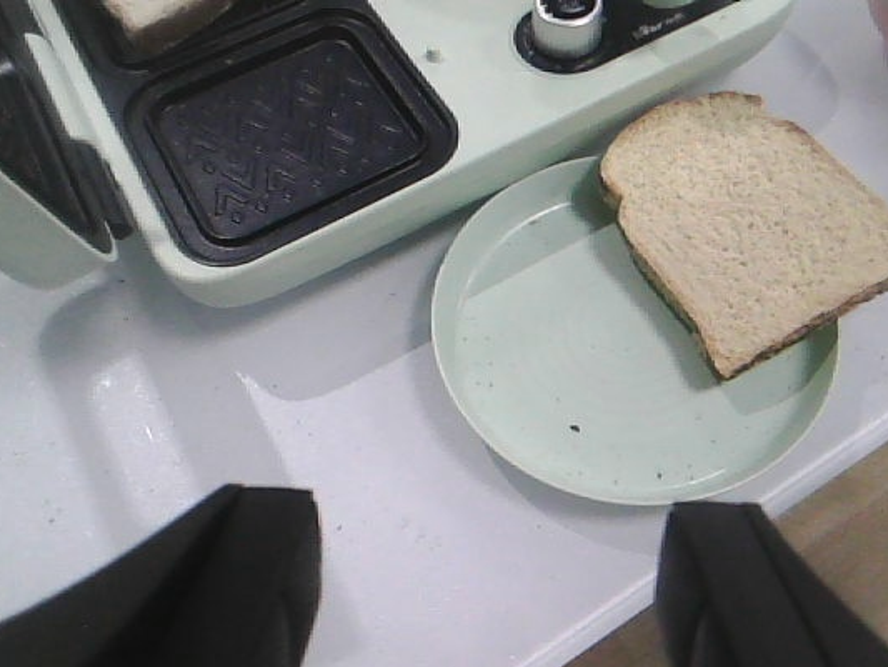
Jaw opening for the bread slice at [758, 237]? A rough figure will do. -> 0.11 meters
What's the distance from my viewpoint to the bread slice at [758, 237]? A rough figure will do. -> 0.38 meters
